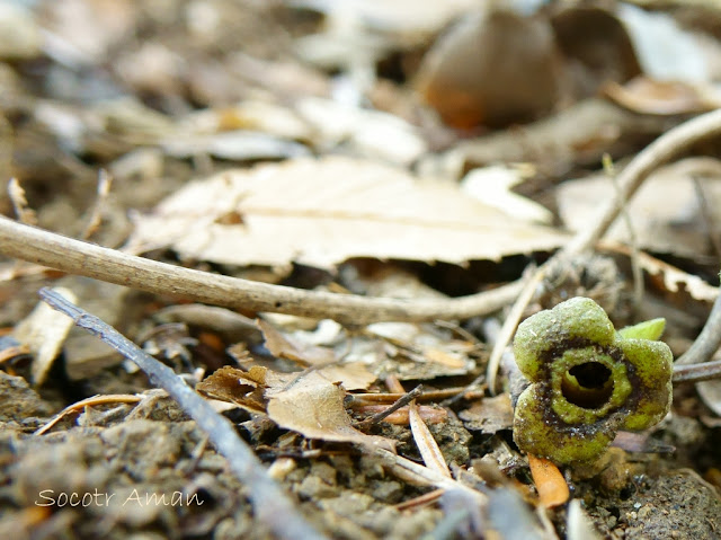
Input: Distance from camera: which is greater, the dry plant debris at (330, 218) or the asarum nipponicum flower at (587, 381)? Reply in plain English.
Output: It would be the dry plant debris.
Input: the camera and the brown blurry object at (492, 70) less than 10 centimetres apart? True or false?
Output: false
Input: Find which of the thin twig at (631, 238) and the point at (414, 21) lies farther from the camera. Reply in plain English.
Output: The point at (414, 21) is further.
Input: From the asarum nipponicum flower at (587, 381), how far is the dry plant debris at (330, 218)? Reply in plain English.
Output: Looks like 5.5 centimetres.
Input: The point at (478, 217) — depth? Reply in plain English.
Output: 15.8 centimetres from the camera.
